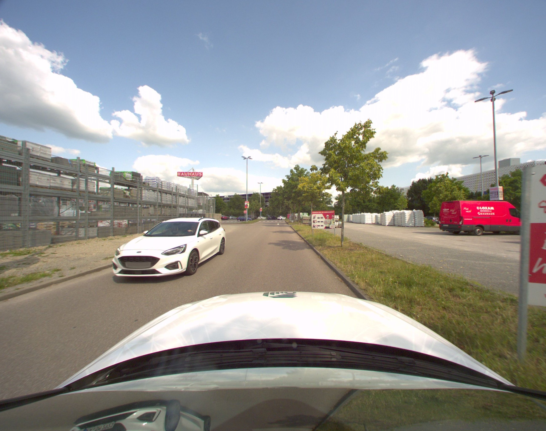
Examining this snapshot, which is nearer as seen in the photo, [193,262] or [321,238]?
[193,262]

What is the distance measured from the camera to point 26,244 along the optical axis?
875 centimetres

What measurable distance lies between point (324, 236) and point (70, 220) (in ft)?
42.4

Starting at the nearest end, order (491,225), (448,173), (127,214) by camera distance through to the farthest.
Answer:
(127,214)
(491,225)
(448,173)

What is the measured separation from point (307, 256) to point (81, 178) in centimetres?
1219

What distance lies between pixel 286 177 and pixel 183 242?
22.2 m

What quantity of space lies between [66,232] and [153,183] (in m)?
7.87

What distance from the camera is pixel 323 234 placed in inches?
524

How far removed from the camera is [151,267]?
4.93m

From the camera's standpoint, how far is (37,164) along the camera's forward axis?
910 centimetres

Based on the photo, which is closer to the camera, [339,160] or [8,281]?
[8,281]

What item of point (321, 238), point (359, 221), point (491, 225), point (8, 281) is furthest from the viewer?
point (359, 221)

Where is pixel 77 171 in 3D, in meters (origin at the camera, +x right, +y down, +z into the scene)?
(-10.51, -2.21, 10.79)

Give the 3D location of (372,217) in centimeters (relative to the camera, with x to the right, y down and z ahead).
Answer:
(1712, 56, 3636)

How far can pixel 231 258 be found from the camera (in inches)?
290

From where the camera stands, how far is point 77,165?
1132 cm

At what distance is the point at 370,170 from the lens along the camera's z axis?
7137 mm

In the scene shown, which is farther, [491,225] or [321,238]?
[491,225]

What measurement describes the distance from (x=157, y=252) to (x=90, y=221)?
1004 cm

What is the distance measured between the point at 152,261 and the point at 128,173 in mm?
13418

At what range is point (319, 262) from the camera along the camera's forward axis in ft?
20.8

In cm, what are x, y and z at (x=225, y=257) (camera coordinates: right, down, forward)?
(-188, 156, 747)

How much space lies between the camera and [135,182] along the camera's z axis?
15.4m
